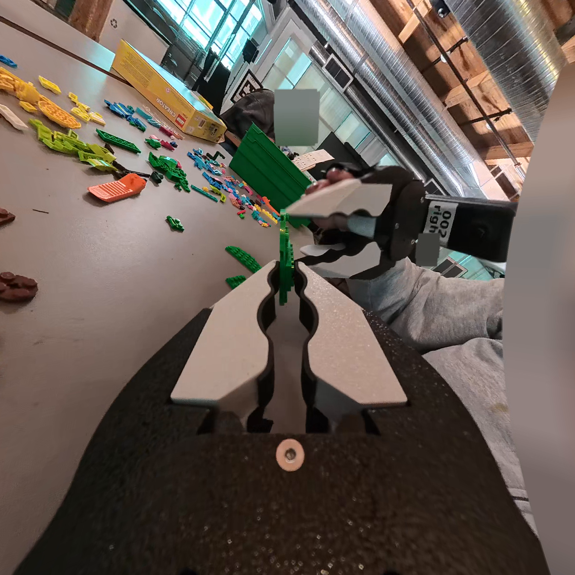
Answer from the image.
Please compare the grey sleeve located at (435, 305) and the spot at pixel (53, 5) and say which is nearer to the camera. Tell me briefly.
Closer: the grey sleeve located at (435, 305)

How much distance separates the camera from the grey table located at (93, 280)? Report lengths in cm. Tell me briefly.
The camera is 15.1cm from the grey table located at (93, 280).

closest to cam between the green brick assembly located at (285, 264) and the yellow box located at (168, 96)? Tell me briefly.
The green brick assembly is closer.

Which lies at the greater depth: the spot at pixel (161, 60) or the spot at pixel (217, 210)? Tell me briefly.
The spot at pixel (161, 60) is the more distant one.

